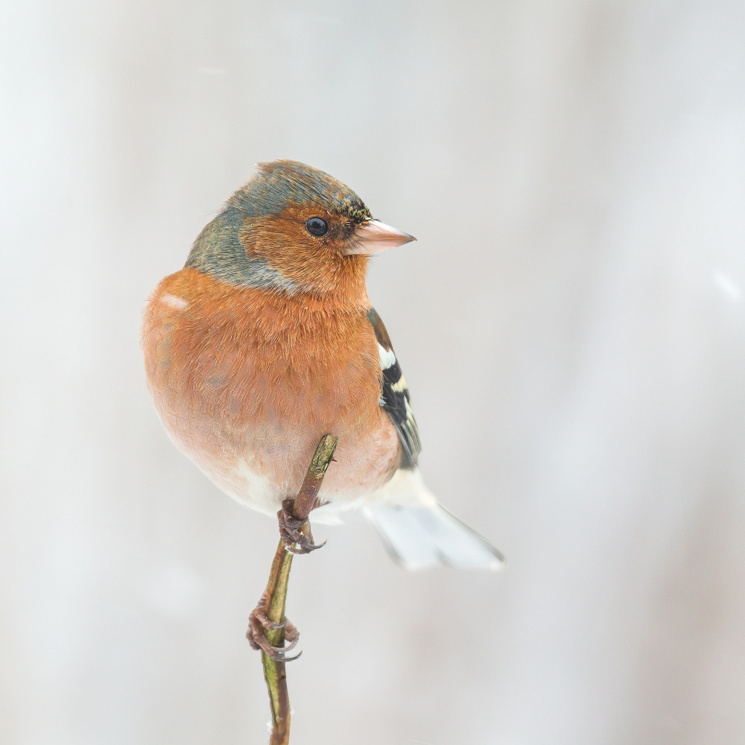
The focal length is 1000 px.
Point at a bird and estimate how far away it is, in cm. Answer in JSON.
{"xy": [296, 366], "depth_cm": 16.5}
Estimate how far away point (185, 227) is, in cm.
23.3
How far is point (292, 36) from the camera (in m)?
0.231
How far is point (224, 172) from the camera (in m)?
0.233
